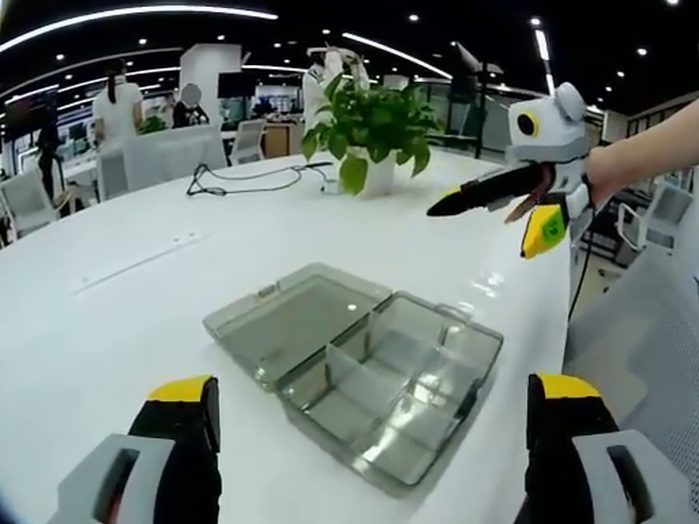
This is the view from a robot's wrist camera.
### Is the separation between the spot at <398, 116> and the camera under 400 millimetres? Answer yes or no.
no

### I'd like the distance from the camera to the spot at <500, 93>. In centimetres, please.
Close to 418.3 centimetres.

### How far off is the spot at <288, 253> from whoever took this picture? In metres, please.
Approximately 0.437 metres.

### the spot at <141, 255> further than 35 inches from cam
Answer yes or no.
no

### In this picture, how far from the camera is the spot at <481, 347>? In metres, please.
0.229 metres or so.

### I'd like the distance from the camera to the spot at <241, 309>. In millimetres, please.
The spot at <241, 309> sits about 275 millimetres away.

